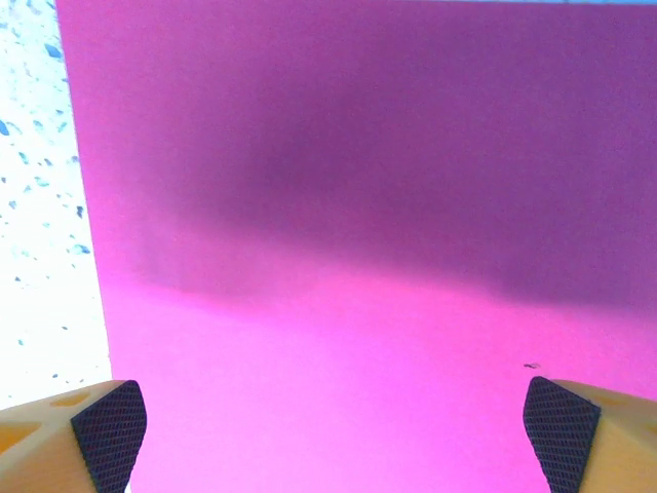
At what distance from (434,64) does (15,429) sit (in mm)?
117

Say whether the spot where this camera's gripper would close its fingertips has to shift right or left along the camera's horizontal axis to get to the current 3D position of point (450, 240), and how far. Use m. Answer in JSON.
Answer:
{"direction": "right", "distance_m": 0.033}

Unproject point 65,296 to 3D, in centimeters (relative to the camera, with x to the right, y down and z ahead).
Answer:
(-8.3, 1.4, 12.5)

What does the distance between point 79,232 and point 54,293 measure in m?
0.02

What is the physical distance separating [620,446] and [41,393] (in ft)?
0.54

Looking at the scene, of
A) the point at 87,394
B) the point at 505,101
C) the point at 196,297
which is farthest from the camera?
the point at 196,297

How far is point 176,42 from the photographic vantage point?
0.333ft

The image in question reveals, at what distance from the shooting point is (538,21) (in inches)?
3.77

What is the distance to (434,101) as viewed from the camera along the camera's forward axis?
102 millimetres

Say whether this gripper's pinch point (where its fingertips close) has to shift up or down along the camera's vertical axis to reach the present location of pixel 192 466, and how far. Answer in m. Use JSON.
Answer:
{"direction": "down", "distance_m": 0.043}

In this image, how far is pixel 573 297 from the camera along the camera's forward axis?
117 millimetres

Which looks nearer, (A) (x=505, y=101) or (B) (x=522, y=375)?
(A) (x=505, y=101)

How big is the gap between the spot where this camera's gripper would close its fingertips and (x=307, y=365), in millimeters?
36

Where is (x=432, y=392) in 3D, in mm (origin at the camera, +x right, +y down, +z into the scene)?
(33, 46, 129)

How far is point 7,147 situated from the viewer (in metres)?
0.11

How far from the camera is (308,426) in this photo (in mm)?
136

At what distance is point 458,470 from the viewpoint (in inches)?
5.43

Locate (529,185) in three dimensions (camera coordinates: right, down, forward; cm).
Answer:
(5.4, -1.8, 10.8)

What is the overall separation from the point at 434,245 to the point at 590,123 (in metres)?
0.05

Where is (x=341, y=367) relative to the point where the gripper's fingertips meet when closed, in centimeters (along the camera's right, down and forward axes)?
(0.2, 0.2, 3.5)

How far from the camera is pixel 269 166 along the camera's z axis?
0.360 ft

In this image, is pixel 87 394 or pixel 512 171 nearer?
pixel 87 394

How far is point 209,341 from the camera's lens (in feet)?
0.42

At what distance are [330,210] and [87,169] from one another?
7.0 centimetres

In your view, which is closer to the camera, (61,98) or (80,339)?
(61,98)

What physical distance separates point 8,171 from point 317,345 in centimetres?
10.3

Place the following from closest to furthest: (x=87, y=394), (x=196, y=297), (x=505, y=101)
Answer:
(x=87, y=394) < (x=505, y=101) < (x=196, y=297)
